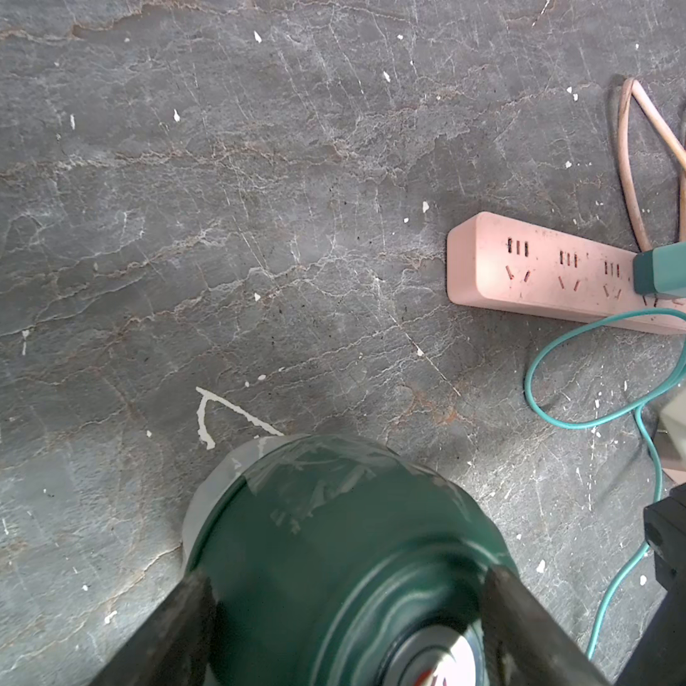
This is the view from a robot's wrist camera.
Query: Assuming identical actual sizes, which would cover more pixels: the pink power strip or the round silver hub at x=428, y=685?
Result: The round silver hub
Query: If the photo were mistakenly rotated 180 degrees and then flipped top-to-bottom, which side of centre would the pink power strip be on, left or right?
Result: Left
Query: Sorting the image centre and the pink power strip by x ascending, which comes first, the object or the centre?
Result: The centre
Query: Which of the pink power strip or the round silver hub would a ball rolled straight from the camera at constant speed take longer to hit, if aimed at each in turn?
Result: The pink power strip
